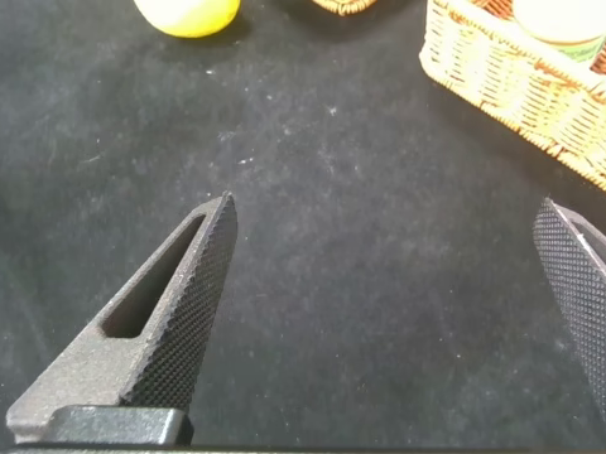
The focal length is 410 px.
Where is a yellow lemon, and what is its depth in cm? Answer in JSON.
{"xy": [184, 18], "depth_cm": 32.0}
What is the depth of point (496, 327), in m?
0.227
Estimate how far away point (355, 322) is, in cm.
23.9
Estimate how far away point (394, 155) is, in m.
0.283
